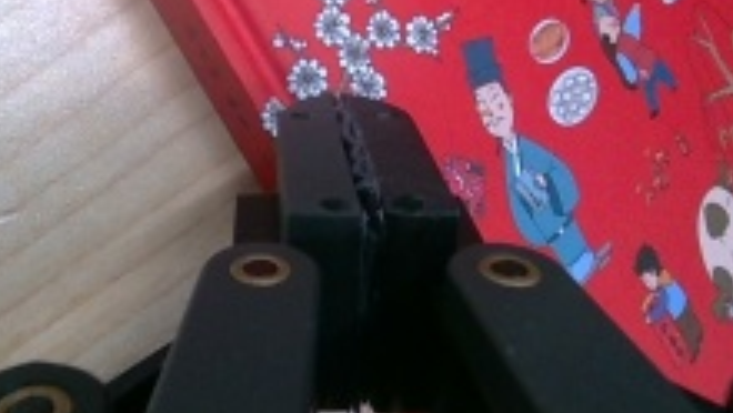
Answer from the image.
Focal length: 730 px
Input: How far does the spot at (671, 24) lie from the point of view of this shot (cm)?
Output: 17.4cm
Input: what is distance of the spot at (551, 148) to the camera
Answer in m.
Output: 0.135m
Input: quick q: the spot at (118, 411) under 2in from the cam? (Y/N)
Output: N
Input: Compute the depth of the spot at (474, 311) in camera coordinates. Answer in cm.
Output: 6.8cm
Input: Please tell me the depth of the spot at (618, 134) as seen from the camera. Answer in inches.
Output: 6.0in
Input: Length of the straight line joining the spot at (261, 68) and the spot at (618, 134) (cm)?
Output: 8.4cm
